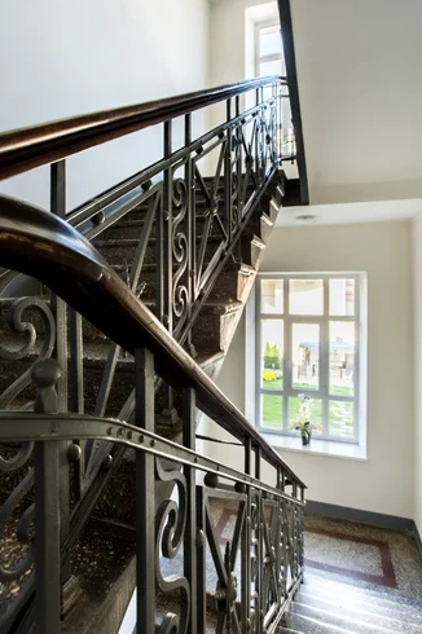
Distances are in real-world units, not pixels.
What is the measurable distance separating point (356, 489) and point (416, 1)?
4331 millimetres

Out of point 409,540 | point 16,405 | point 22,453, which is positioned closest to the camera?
point 22,453

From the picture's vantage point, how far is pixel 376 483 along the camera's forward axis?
4193mm

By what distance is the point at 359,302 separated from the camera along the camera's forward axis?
4.39m

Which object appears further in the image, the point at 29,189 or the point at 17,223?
the point at 29,189

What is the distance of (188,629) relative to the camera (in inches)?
32.2

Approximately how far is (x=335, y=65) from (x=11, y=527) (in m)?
2.63

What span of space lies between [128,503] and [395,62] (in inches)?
100

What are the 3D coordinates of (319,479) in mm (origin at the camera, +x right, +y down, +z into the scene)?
(1238, 1846, 4400)

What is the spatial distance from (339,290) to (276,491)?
134 inches

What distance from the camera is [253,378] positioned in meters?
4.76

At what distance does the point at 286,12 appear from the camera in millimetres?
1798

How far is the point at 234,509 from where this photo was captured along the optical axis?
435cm

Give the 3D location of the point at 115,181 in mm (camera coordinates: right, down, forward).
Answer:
(-727, -1039, 2717)

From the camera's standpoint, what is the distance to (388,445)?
4153mm

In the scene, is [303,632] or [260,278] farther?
[260,278]

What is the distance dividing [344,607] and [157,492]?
230 centimetres

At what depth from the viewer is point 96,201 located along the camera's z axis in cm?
97

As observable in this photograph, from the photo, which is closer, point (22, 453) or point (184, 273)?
point (22, 453)

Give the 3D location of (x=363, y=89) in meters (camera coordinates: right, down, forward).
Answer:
(0.94, -1.41, 2.19)

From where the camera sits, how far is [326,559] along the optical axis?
3722 millimetres

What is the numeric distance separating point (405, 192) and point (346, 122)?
0.82 m

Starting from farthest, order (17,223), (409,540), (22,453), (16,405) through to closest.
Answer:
(409,540), (16,405), (22,453), (17,223)
